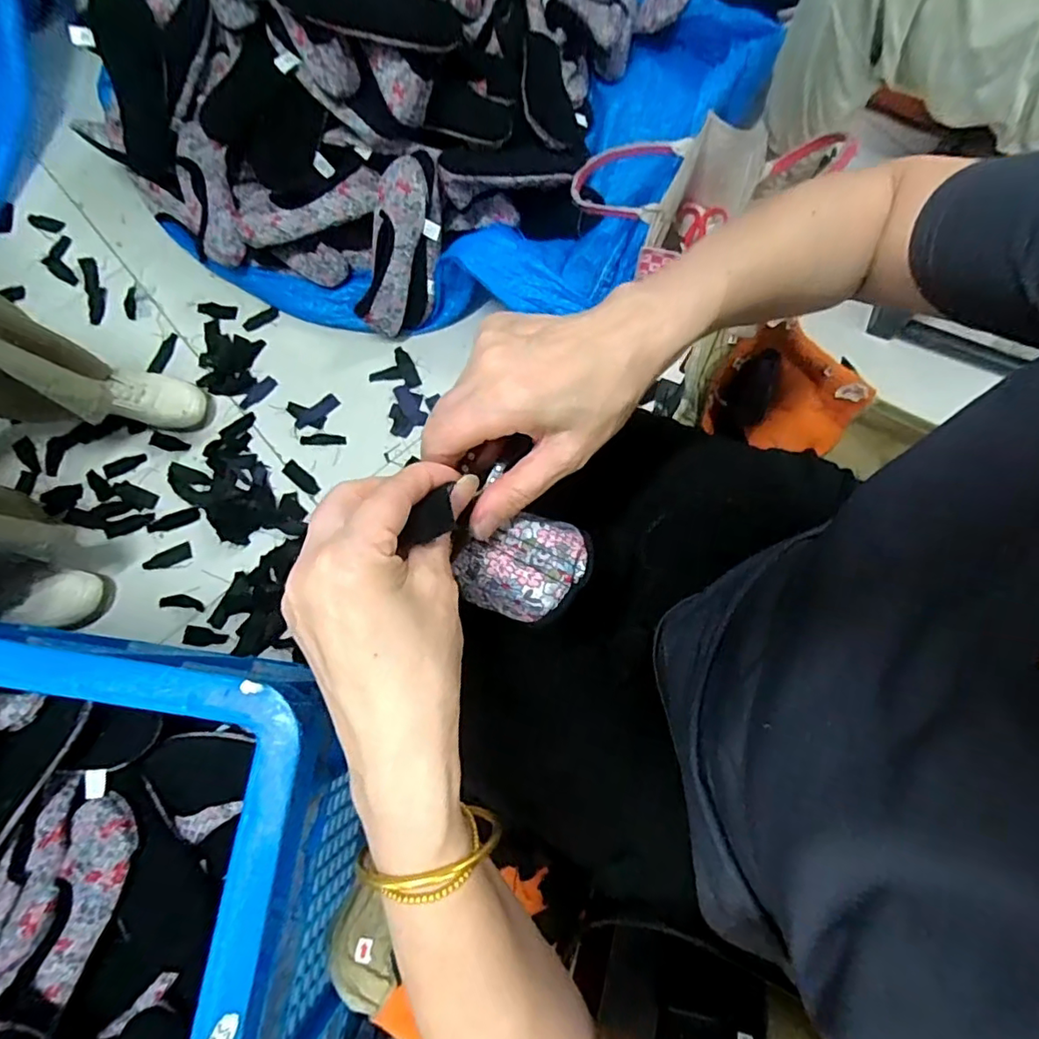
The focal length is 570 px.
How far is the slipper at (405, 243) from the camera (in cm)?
88.6
